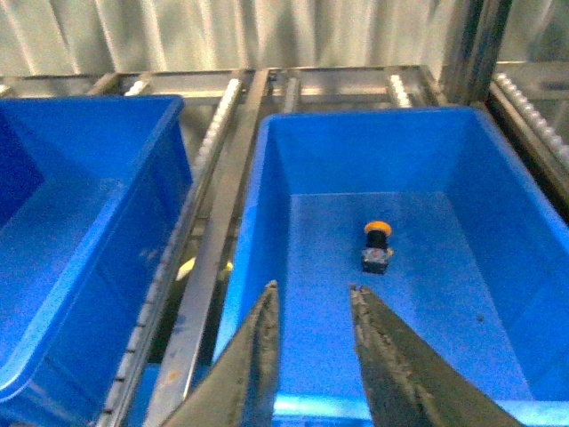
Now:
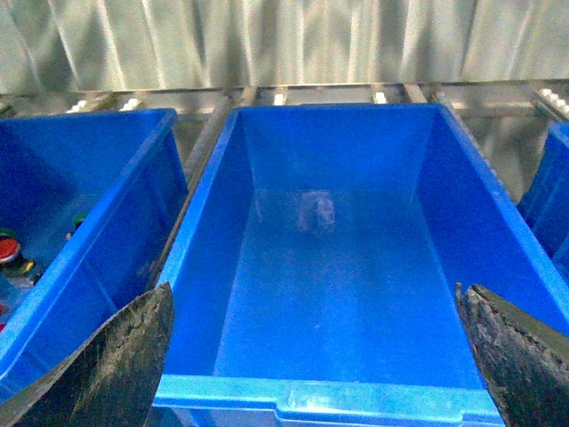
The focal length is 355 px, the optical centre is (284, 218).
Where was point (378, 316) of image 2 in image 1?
hidden
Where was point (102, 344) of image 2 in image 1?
on the gripper
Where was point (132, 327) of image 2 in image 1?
on the gripper
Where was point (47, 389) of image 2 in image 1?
on the gripper
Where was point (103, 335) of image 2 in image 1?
on the gripper
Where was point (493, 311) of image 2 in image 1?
on the gripper
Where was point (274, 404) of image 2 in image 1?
out of view
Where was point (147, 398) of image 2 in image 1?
on the gripper
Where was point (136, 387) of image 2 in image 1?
on the gripper
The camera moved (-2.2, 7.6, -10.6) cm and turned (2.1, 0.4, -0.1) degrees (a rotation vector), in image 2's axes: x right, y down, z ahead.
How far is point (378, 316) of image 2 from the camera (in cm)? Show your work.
Match in image 1: hidden, so can't triangulate
Estimated depth ≈ 49.1 cm
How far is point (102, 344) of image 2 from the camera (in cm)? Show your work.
Match in image 1: it moves with the camera, so can't triangulate
Estimated depth ≈ 7.5 cm
